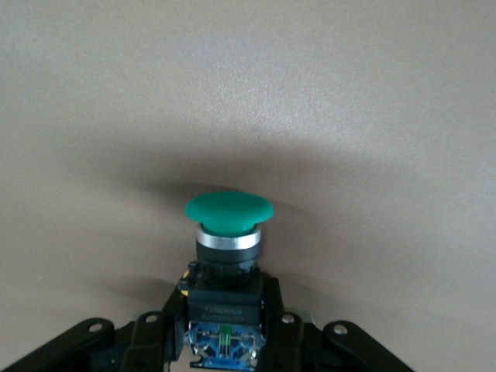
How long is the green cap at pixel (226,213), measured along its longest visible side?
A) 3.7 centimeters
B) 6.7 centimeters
A
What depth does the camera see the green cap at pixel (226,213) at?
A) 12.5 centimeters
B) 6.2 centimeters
A
